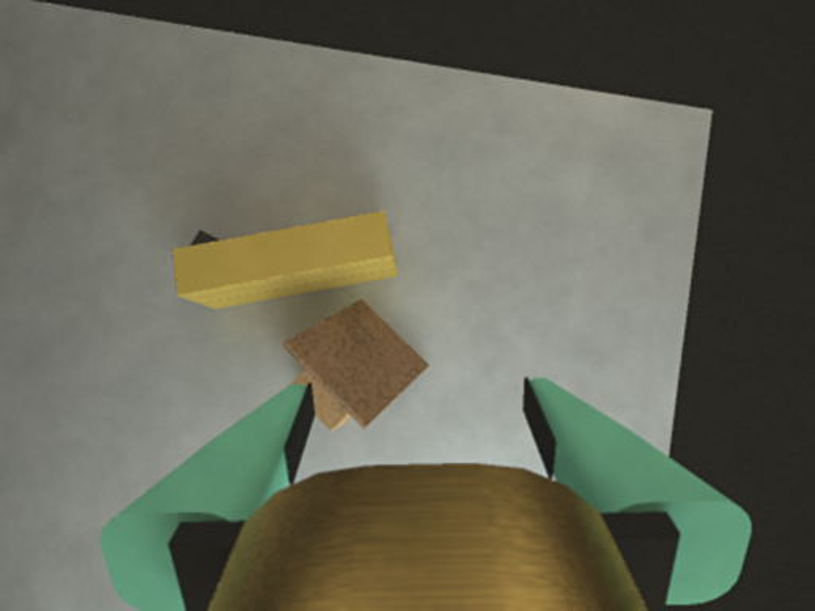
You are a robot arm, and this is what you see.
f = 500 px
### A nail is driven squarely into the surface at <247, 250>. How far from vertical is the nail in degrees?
0

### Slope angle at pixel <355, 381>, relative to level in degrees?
53

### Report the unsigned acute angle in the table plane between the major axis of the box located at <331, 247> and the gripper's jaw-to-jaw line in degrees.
8

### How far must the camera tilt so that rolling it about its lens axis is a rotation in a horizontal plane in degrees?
9

